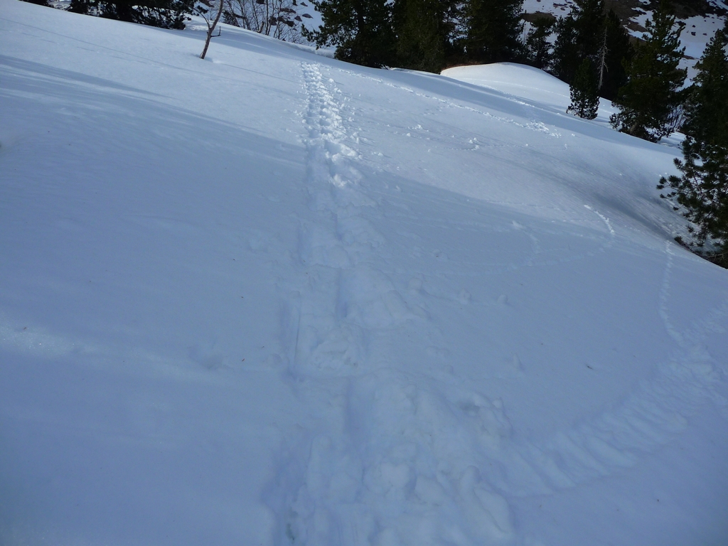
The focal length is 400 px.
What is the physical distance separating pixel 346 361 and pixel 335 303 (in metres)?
0.57

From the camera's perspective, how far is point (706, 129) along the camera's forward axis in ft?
33.6

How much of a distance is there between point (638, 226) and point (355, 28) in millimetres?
18824

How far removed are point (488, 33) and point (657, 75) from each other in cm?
1408

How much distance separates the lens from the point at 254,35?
1892 cm

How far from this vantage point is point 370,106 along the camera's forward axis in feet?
30.6

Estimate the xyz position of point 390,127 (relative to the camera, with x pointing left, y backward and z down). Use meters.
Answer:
(-0.52, -7.89, -2.85)

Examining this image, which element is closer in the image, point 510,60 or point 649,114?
point 649,114

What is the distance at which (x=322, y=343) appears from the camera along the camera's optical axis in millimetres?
2629

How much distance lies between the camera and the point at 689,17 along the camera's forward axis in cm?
5397

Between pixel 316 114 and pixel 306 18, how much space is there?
143 feet

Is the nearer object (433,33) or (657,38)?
(657,38)

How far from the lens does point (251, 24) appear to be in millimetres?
37156

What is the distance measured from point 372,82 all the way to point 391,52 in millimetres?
11817

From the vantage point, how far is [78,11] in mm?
16375

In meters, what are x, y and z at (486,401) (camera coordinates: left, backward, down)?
(-0.74, -2.44, 0.78)

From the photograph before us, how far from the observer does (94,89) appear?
5746mm

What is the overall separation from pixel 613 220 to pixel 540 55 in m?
32.5

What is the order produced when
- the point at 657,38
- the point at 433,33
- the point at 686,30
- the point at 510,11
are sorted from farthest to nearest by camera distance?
the point at 686,30, the point at 510,11, the point at 433,33, the point at 657,38

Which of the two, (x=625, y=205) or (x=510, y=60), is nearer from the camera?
(x=625, y=205)

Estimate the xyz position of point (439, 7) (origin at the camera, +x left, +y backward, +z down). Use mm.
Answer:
(-4524, -24062, -15866)

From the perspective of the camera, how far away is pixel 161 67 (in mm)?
8305

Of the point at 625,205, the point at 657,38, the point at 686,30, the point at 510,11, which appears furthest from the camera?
the point at 686,30
